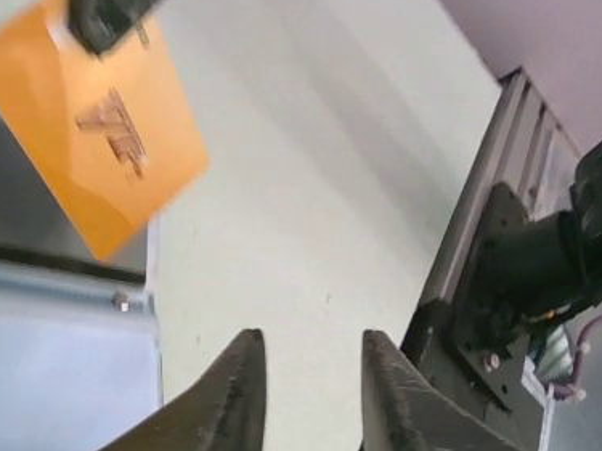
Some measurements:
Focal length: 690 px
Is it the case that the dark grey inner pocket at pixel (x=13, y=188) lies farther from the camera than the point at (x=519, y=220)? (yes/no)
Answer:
no
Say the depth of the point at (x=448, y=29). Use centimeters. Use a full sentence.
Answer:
The range from the camera to the point at (x=448, y=29) is 63.7cm.
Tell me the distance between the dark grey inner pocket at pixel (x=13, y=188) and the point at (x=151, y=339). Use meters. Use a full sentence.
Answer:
The dark grey inner pocket at pixel (x=13, y=188) and the point at (x=151, y=339) are 0.075m apart.
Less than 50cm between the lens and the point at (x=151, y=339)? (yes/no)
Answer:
yes
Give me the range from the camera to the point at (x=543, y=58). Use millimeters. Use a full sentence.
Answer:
Measured from the camera, the point at (x=543, y=58) is 715mm away.
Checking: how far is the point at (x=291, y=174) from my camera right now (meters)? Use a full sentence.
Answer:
The range from the camera to the point at (x=291, y=174) is 0.388m.
